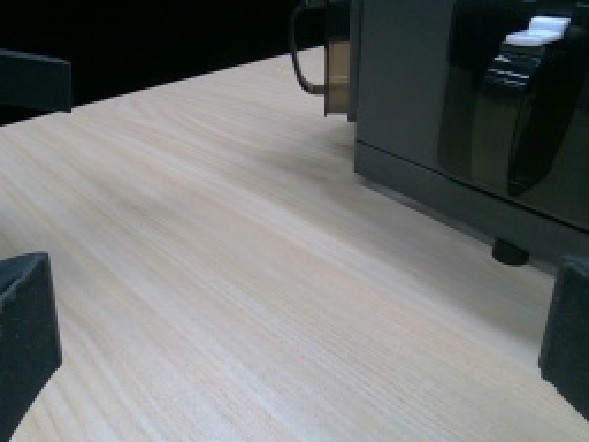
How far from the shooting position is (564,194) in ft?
0.693

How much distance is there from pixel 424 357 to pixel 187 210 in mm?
165

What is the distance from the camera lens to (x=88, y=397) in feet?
0.588

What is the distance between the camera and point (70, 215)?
296mm

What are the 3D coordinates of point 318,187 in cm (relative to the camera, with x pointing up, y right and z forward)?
(2.2, 1.5, 33.2)

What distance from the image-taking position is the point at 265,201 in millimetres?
316

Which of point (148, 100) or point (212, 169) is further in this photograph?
point (148, 100)

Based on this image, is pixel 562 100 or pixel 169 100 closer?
pixel 562 100

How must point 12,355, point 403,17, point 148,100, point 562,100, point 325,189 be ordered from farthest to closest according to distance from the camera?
point 148,100 > point 325,189 > point 403,17 > point 562,100 > point 12,355

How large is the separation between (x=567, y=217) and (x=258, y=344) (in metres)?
0.137

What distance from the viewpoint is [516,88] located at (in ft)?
0.601

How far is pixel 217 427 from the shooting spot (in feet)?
0.562

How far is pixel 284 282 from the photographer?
0.245 metres

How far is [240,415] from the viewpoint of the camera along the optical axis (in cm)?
17.6

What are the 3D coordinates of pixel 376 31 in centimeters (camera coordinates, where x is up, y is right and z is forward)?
(9.6, 4.1, 26.0)

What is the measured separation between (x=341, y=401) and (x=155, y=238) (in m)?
0.145

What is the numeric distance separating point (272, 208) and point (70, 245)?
0.394ft

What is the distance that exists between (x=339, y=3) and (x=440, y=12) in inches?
2.72

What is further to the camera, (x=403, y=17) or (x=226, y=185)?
(x=226, y=185)

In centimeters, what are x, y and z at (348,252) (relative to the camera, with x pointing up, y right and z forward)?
(-1.7, 2.8, 26.9)

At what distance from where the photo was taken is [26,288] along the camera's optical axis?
0.253 feet

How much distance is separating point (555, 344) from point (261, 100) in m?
0.433

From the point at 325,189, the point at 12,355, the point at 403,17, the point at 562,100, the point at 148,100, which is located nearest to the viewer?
the point at 12,355
